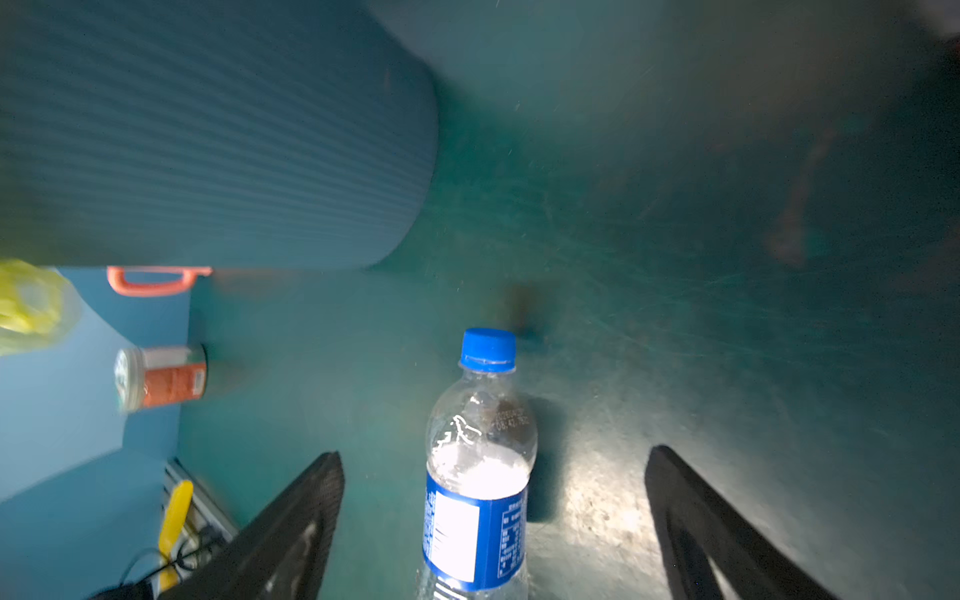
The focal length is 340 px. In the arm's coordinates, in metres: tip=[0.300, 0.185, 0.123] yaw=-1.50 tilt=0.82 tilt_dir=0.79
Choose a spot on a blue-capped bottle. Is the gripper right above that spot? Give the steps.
Blue-capped bottle: at (481, 428)
Spot straight below the gripper: (595, 398)
Error right in the picture ≈ -0.043 m
Error up in the picture ≈ -0.010 m
Picture right, in the arm's axes = (cos(yaw), sin(yaw)) = (cos(-1.50), sin(-1.50)) = (0.071, -0.997)
Picture up, in the arm's axes = (-sin(yaw), cos(yaw)) = (0.997, 0.071)
Move = error right * picture right + error up * picture up = -0.043 * (0.071, -0.997) + (-0.010) * (0.997, 0.071) = (-0.013, 0.042) m
Target = tip + move = (0.300, 0.185) + (-0.013, 0.042) = (0.287, 0.227) m
Length of the move = sqrt((-0.013)^2 + 0.042^2) = 0.044 m
Lined up (within 0.02 m)? 0.044 >= 0.02, so no
